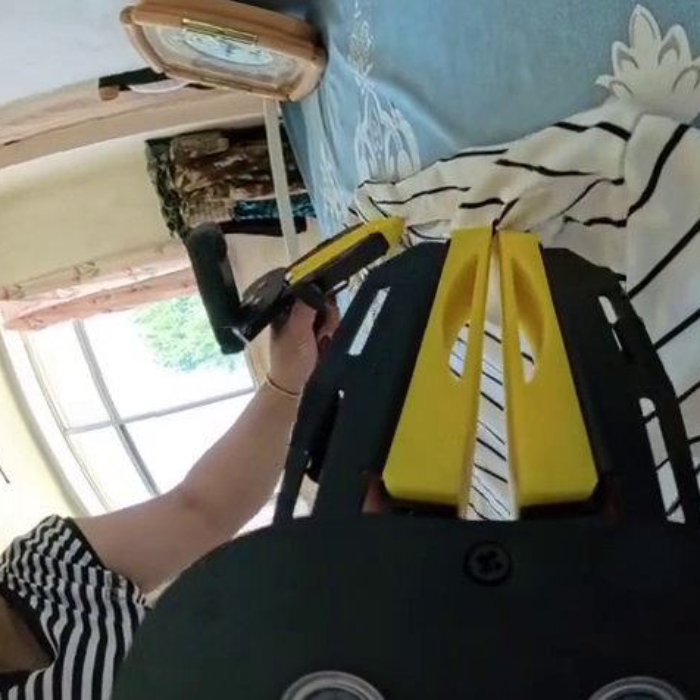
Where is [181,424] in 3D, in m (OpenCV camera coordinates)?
(-1.543, 0.707, 3.736)

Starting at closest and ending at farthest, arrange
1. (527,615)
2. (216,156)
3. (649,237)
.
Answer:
(527,615)
(649,237)
(216,156)

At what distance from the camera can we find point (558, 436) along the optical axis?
6.6cm

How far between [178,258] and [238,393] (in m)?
1.311

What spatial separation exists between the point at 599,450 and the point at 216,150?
99.22 inches

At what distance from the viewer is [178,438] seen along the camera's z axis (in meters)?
3.786

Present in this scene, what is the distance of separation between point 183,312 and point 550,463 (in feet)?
11.662

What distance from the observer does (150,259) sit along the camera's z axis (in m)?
2.914

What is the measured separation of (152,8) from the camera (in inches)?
17.87

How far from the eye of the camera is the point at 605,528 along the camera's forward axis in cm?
4.8

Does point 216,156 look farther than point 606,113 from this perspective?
Yes

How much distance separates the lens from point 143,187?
9.102ft

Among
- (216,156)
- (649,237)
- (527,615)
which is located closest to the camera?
(527,615)

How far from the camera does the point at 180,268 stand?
2.995 m

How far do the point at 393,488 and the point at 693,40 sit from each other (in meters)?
0.181

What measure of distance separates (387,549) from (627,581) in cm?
3.2

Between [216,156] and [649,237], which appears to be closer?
[649,237]

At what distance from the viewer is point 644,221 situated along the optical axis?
0.426 feet

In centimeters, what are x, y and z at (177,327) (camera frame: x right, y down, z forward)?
(-142.8, -13.0, 335.5)

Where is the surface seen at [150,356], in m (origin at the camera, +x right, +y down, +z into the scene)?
(-1.682, 0.120, 3.400)

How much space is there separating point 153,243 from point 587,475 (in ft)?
11.076

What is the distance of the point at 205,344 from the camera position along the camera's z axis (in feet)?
11.454
